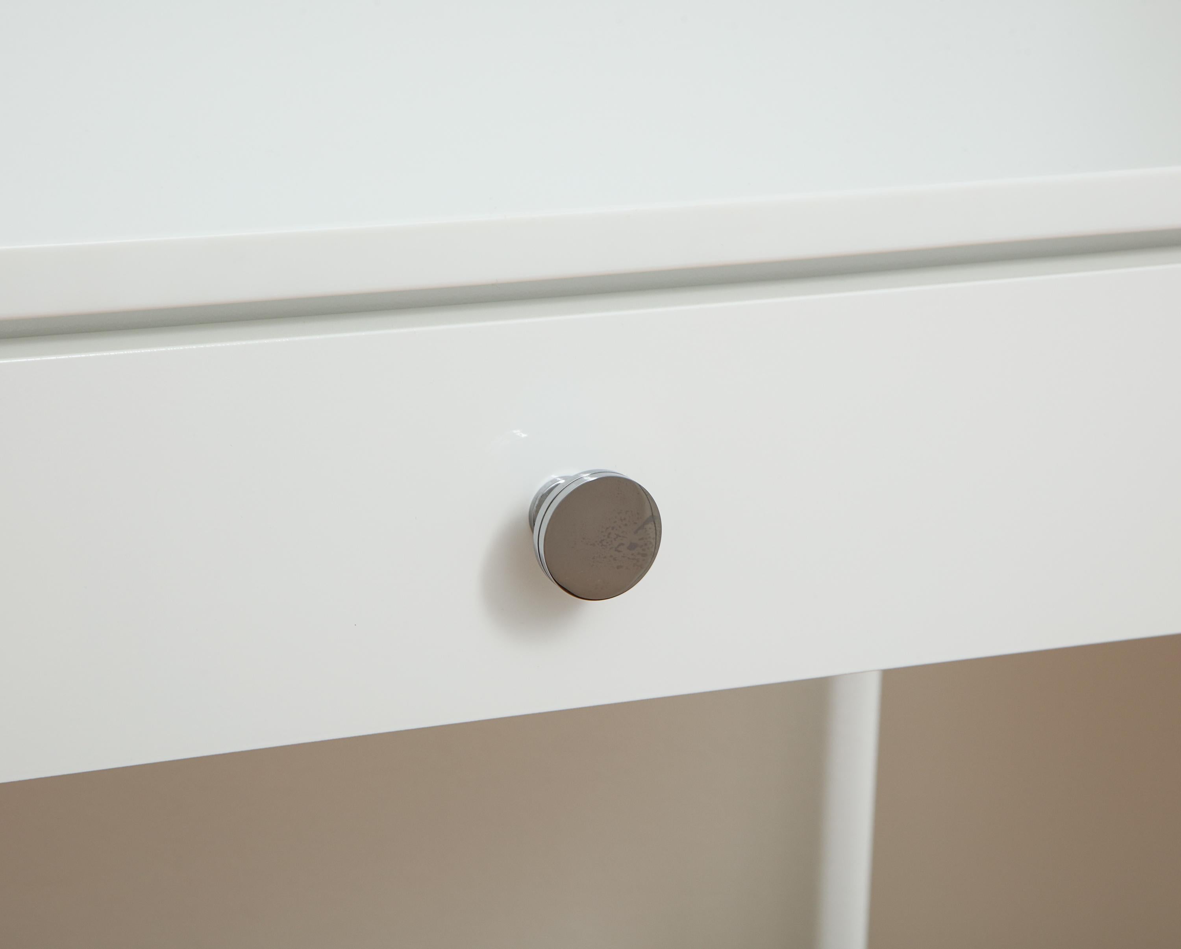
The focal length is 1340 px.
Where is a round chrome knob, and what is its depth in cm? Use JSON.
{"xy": [594, 533], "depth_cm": 30.0}
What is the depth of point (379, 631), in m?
0.314
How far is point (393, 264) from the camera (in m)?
0.297
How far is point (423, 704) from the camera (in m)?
0.319
